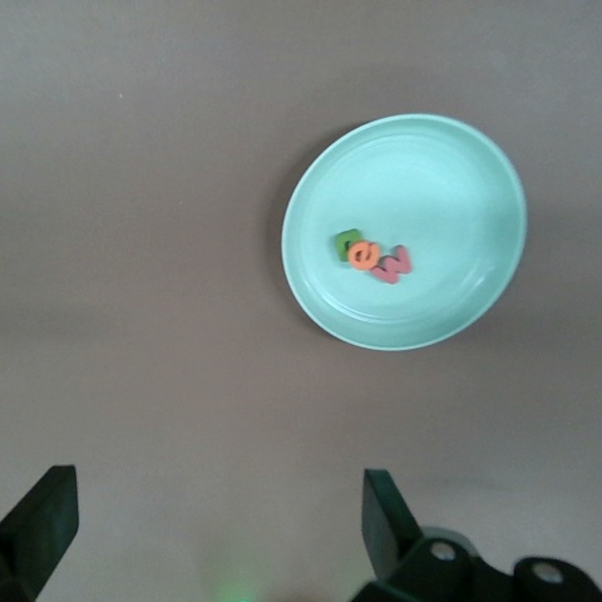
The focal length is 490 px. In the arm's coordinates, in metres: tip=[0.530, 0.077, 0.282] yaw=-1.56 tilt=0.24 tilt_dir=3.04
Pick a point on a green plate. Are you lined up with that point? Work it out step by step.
Green plate: at (442, 176)
Spot straight below the gripper: (248, 260)
Offset right in the image ~ 0.160 m
Offset up in the image ~ 0.072 m
Image right, in the arm's axes = (cos(yaw), sin(yaw)) = (cos(-1.56), sin(-1.56)) = (0.011, -1.000)
Image up, in the arm's axes = (-sin(yaw), cos(yaw)) = (1.000, 0.011)
Move = offset right * image right + offset up * image up = 0.160 * (0.011, -1.000) + 0.072 * (1.000, 0.011) = (0.074, -0.159) m
Goal = tip + move = (0.530, 0.077) + (0.074, -0.159) = (0.604, -0.082) m
Length of the move = sqrt(0.074**2 + (-0.159)**2) = 0.175 m
Lined up (within 0.02 m)? 0.175 >= 0.02, so no
